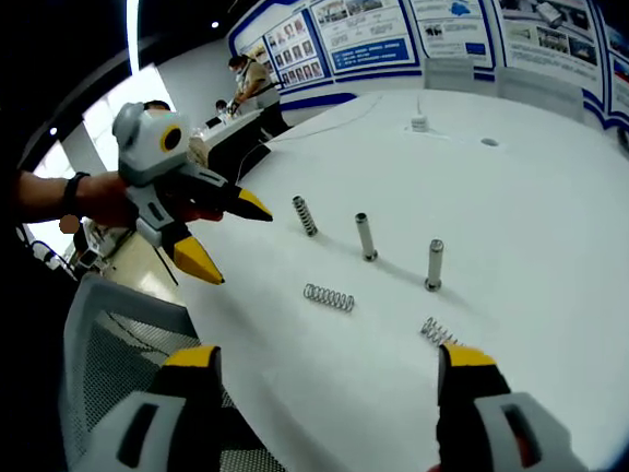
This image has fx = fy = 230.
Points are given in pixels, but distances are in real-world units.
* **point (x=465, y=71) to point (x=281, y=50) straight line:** 2.614 meters
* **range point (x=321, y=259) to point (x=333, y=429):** 0.189 meters
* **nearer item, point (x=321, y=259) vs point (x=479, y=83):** point (x=321, y=259)
